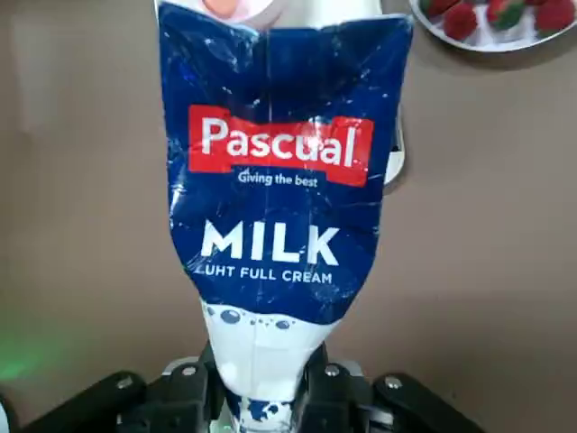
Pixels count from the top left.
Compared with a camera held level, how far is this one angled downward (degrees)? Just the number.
74
